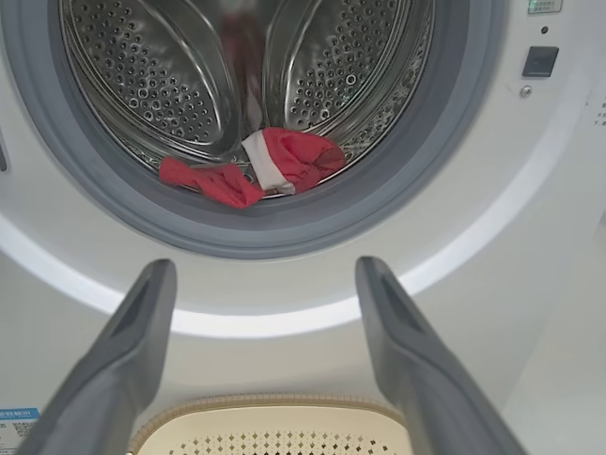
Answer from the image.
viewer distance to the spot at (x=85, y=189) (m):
0.311
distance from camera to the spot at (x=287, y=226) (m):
0.359
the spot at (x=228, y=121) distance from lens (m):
0.651
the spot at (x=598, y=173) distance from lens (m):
0.354
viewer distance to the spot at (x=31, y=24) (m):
0.246
